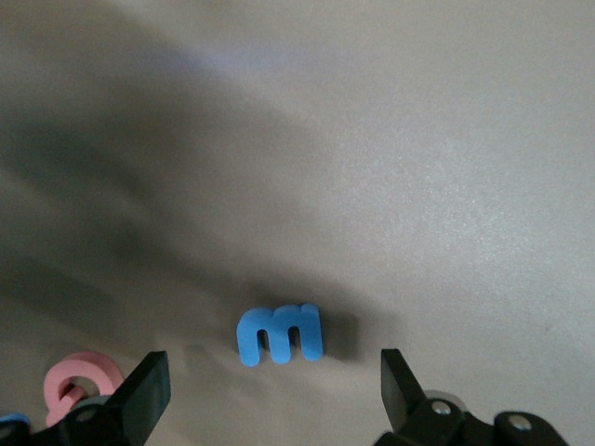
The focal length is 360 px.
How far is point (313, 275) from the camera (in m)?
0.158
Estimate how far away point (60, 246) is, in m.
0.156
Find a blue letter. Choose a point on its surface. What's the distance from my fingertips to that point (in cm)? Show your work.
Where the fingertips would meet: at (275, 355), depth ≈ 16.4 cm
Blue letter: at (275, 322), depth ≈ 15.4 cm
Forward = object depth − fingertip depth = 15.4 − 16.4 = -1.0 cm
Right of the fingertips ≈ 0.1 cm
Down from the fingertips ≈ -1.8 cm
Total distance = √(forward² + right² + down²) = √((-1.0)² + 0.1² + (-1.8)²) = 2.1 cm
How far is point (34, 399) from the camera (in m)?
0.167
